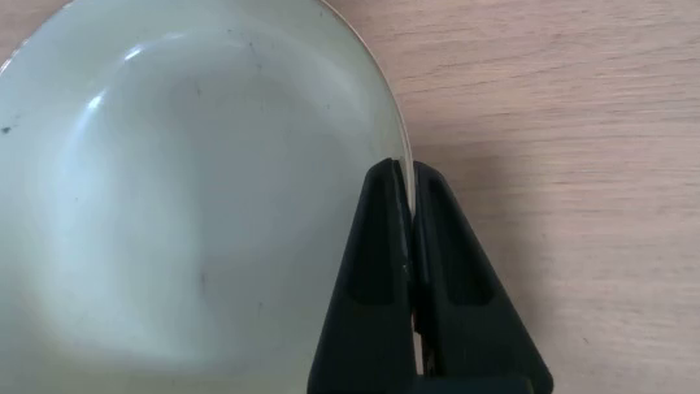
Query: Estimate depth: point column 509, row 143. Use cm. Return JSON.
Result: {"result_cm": 12.2}
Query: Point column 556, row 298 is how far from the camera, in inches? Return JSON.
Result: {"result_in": 4.4}
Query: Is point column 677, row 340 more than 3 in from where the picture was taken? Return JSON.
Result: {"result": true}
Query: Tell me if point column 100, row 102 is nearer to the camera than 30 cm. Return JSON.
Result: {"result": true}
